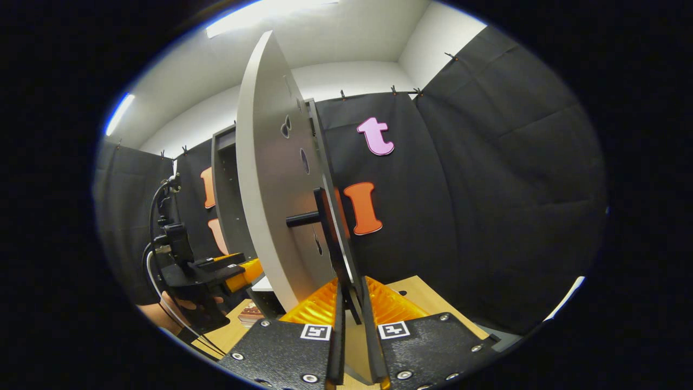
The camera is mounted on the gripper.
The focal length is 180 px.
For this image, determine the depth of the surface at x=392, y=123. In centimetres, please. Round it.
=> 73 cm
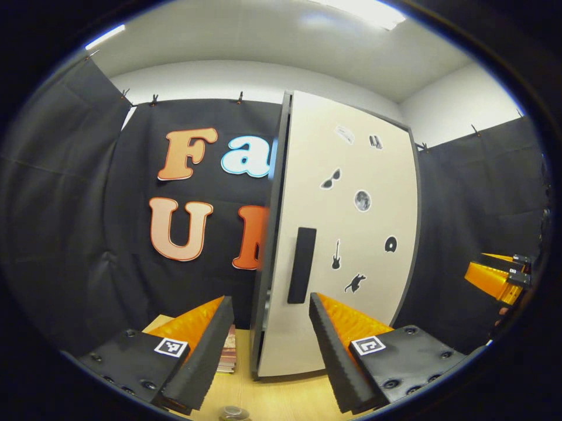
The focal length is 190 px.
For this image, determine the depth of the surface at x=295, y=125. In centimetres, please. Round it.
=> 35 cm
